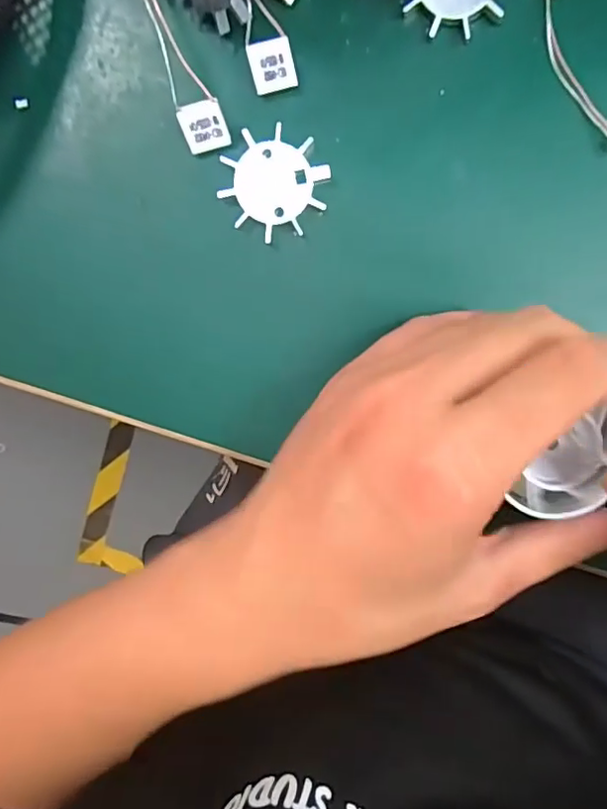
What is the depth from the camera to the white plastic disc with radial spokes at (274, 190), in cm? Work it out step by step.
Edge pixels: (279, 121), (278, 226)
Actual size across the line of sight ≈ 3.9 cm
Size in pixels = √((279 - 278)² + (226 - 121)²) = 105 px
Focal length ≈ 560 px
Distance from the camera = focal length × actual size / size in pixels = 560 × 3.9 / 105 = 20.8 cm
